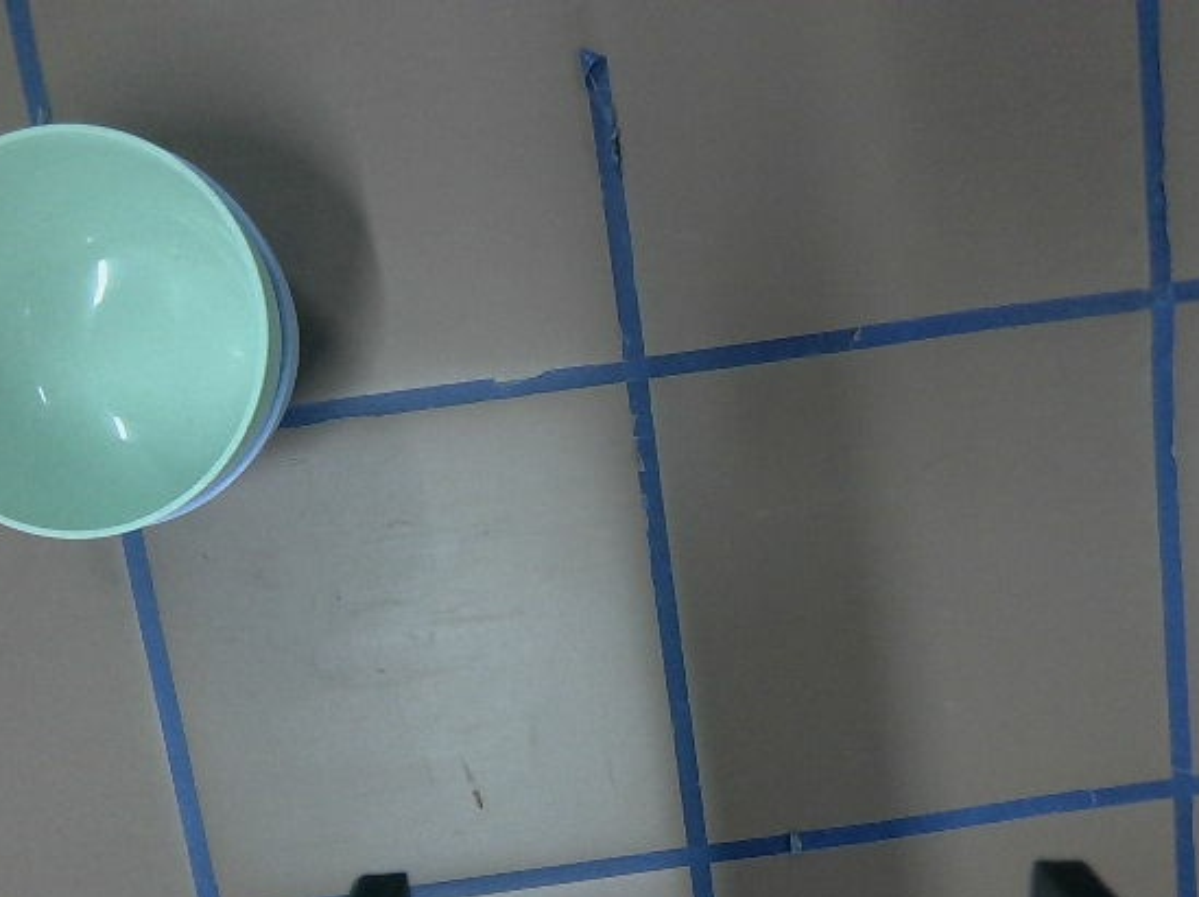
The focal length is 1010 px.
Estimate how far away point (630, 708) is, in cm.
48.6
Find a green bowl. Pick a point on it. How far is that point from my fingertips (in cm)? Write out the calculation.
Where the fingertips would meet: at (713, 890), depth ≈ 16.0 cm
Green bowl: at (81, 330), depth ≈ 43.7 cm
Ahead = object depth − fingertip depth = 43.7 − 16.0 = 27.7 cm
Right of the fingertips ≈ -25.1 cm
Down from the fingertips ≈ -14.3 cm
Distance = √(ahead² + right² + down²) = √(27.7² + (-25.1)² + (-14.3)²) = 40.0 cm
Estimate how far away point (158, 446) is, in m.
0.442
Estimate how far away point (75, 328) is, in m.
0.435
